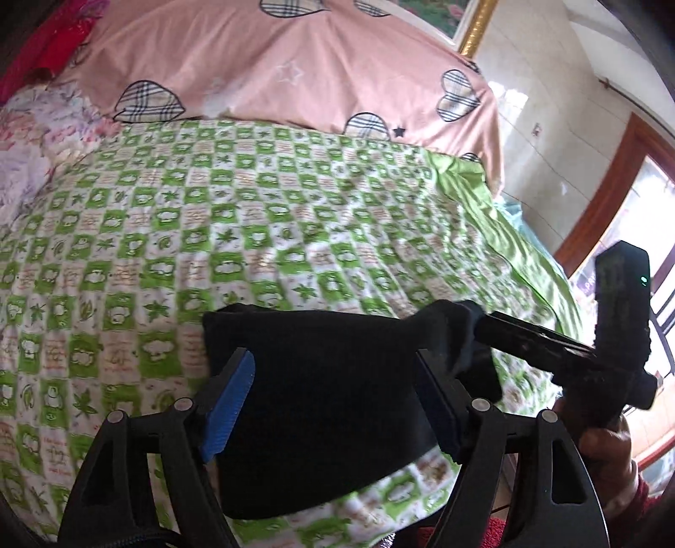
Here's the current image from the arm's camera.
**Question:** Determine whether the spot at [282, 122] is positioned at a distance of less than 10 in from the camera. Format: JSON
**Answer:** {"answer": false}

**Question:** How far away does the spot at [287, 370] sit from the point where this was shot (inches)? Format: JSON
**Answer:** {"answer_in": 6.7}

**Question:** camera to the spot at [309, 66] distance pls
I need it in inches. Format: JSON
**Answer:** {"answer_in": 16.6}

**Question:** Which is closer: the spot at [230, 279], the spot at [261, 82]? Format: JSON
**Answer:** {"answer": "spot at [230, 279]"}

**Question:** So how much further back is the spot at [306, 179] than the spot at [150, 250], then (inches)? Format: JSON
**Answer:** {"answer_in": 8.4}

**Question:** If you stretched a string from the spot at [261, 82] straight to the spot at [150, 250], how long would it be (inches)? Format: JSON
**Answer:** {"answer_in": 16.4}

